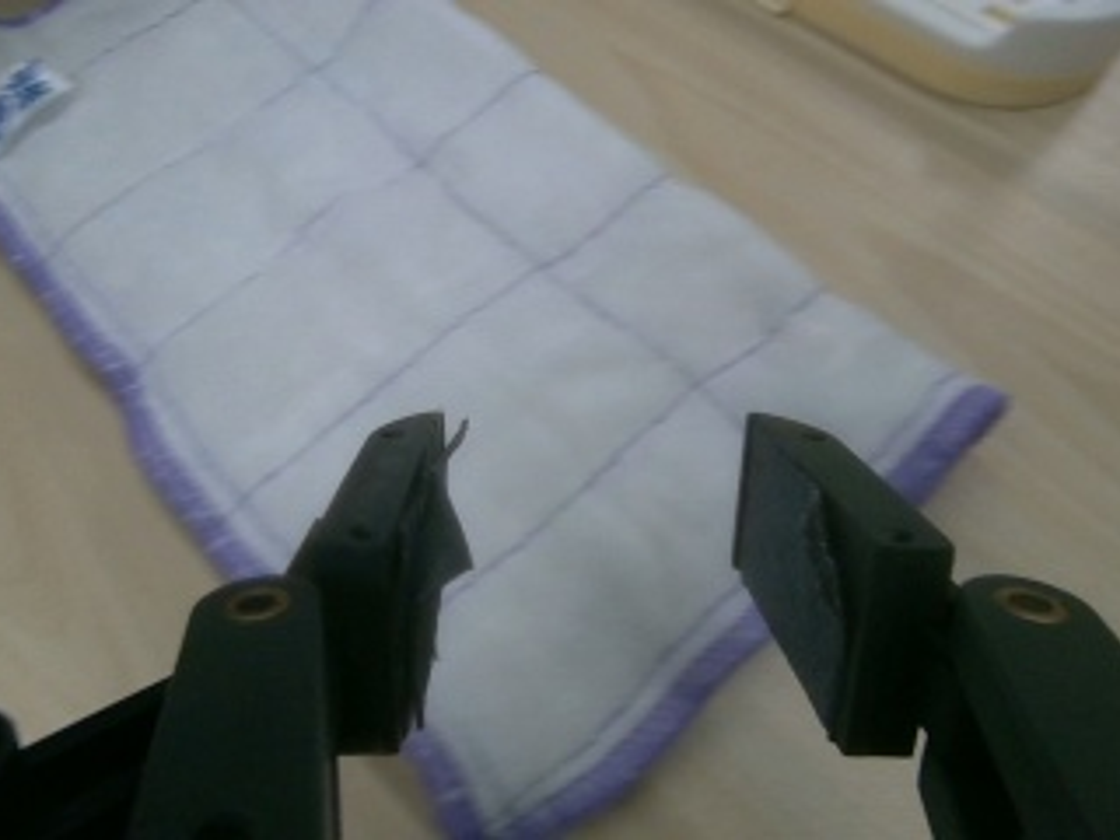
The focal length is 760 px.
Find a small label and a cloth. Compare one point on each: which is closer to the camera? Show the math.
Small label: at (33, 85), depth ≈ 22.1 cm
Cloth: at (337, 236), depth ≈ 19.2 cm
Depths: 19.2 < 22.1
Closer to the camera: cloth
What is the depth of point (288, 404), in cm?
17.3
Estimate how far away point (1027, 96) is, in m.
0.191
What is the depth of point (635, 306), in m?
0.178
